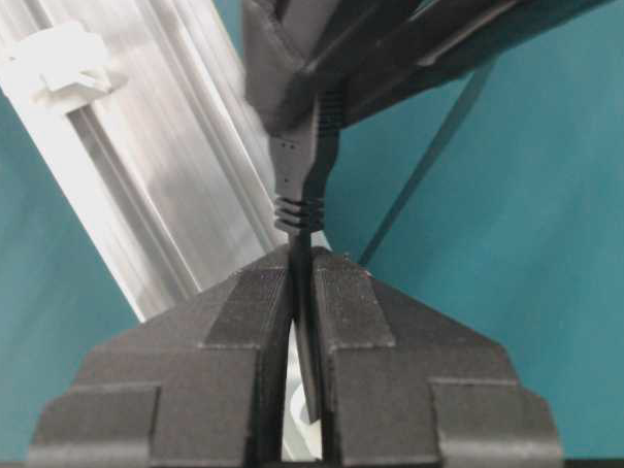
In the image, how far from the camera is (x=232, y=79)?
8.35 inches

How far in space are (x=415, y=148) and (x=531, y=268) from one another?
70mm

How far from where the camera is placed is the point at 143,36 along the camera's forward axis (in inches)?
7.78

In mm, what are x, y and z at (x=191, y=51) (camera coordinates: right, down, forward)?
(-37, -56, 205)

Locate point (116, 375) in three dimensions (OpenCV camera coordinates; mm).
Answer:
(-23, 16, 77)

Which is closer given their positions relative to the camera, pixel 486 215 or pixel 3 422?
pixel 3 422

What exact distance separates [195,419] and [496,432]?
0.105 feet

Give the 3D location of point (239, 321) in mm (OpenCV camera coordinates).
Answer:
(-11, 13, 100)

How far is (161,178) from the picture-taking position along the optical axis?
20.9 cm

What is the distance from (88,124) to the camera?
0.652 feet

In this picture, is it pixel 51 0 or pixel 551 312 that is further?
pixel 551 312

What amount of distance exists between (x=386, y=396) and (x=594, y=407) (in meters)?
0.244

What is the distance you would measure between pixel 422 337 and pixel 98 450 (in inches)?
1.68

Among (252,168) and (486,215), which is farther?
(486,215)

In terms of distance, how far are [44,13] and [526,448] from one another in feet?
0.580

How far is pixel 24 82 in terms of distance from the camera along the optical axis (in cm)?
18.4

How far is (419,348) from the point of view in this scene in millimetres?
84

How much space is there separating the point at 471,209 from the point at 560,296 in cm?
5.6

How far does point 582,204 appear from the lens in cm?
26.7

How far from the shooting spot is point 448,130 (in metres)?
0.244

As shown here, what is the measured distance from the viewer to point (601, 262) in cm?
27.4
